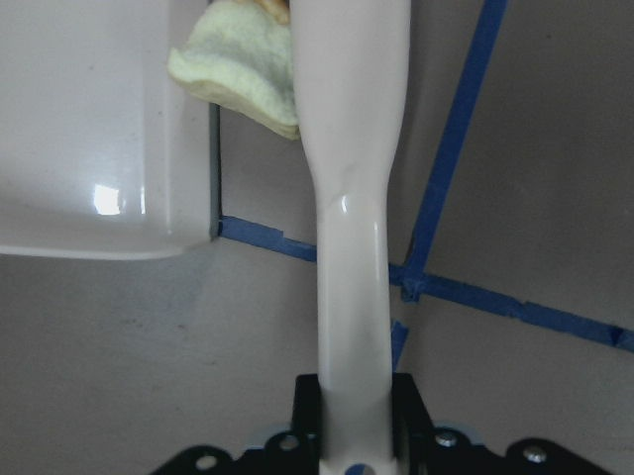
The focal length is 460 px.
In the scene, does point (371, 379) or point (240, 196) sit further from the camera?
point (240, 196)

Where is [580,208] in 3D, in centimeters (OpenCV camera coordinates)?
(12.4, -1.4, 21.8)

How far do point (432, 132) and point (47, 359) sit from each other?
0.208 metres

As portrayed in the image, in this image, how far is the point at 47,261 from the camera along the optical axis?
210 millimetres

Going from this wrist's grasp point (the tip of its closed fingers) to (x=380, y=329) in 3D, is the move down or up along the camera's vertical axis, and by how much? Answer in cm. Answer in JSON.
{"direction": "up", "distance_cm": 2.9}

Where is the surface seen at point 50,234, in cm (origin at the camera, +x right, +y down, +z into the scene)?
(-12.2, -0.2, 20.8)

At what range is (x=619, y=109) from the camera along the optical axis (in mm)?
213

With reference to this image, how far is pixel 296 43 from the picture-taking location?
0.485ft

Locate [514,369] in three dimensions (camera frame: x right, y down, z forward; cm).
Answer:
(9.5, 6.4, 22.3)

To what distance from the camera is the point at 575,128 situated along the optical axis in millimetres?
213

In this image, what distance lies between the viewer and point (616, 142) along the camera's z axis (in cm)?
21.5

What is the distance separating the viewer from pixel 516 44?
207 millimetres

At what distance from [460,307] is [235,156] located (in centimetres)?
12.5

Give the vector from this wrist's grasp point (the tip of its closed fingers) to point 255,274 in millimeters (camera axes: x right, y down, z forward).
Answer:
(-41, -40, 52)

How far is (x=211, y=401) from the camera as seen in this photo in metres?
0.220

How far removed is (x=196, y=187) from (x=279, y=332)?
0.253 ft

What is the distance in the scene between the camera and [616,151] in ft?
0.706

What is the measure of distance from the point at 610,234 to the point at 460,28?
12.1 cm

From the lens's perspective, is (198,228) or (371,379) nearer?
(371,379)

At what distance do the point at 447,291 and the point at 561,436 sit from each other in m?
0.100

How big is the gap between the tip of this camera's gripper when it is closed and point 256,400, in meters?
0.075

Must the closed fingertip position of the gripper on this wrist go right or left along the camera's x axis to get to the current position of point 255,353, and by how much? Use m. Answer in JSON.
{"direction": "left", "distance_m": 0.042}

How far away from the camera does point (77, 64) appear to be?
19.9cm

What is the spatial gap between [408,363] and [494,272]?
59 mm
